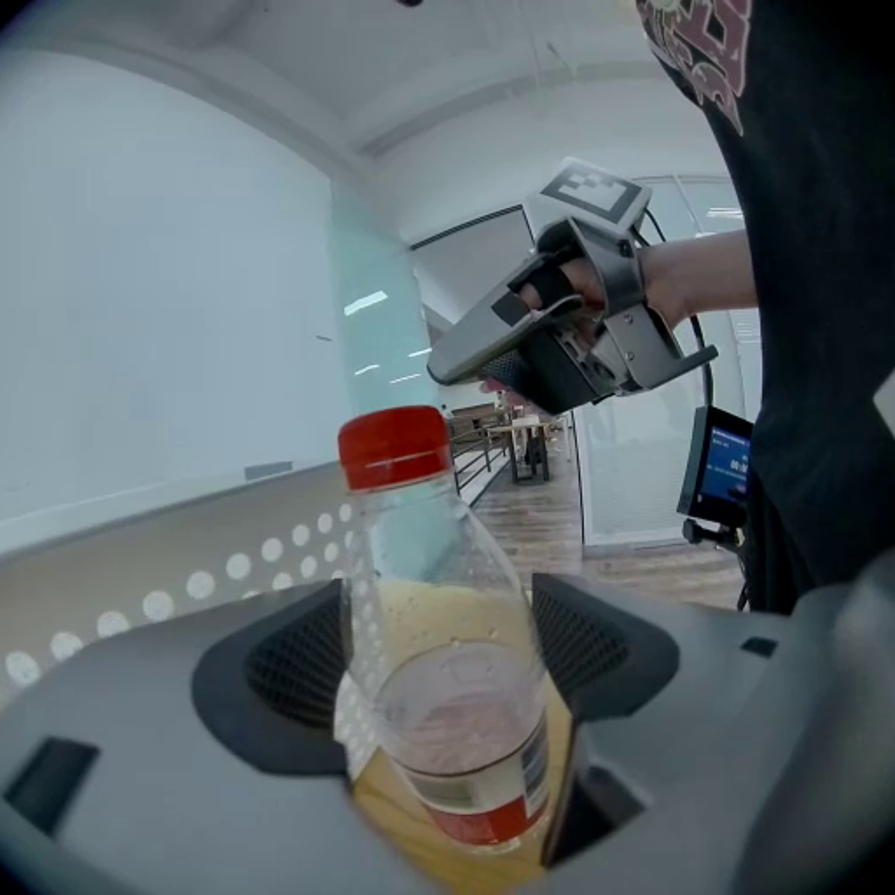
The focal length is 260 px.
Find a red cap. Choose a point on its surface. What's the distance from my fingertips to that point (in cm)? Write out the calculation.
Where the fingertips would meet: pixel (460, 570), depth: about 11.0 cm
Red cap: pixel (397, 444), depth: about 7.6 cm
Ahead = object depth - fingertip depth = 7.6 - 11.0 = -3.4 cm
Right of the fingertips: about -2.1 cm
Down from the fingertips: about -5.5 cm
Total distance = sqrt(ahead^2 + right^2 + down^2) = sqrt((-3.4)^2 + (-2.1)^2 + (-5.5)^2) = 6.8 cm
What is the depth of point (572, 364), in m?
0.170
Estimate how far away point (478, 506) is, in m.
2.717
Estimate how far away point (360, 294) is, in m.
1.268
